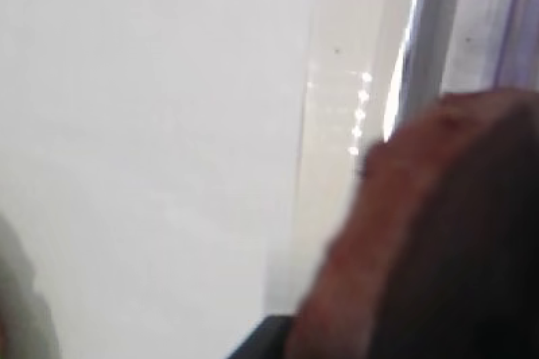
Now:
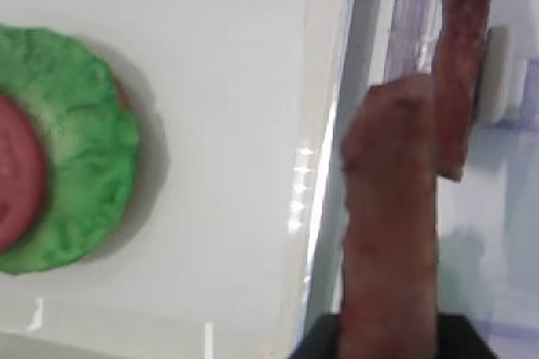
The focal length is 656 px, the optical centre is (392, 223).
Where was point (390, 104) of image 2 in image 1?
moved
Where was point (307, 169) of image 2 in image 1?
out of view
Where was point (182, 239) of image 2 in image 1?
out of view
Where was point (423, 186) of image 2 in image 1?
moved
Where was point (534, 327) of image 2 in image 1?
out of view
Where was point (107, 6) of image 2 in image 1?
out of view
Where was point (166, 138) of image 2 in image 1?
[53, 341]
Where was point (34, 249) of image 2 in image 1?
out of view
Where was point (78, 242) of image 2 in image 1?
out of view
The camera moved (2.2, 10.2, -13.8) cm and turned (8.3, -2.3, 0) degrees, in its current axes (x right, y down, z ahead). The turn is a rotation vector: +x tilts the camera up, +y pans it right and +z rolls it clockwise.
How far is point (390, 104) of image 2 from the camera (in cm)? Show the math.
In image 1: it moved, so can't triangulate
Depth: about 9.4 cm
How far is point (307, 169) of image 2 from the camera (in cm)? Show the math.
In image 1: out of view, so can't triangulate
Depth: about 31.4 cm
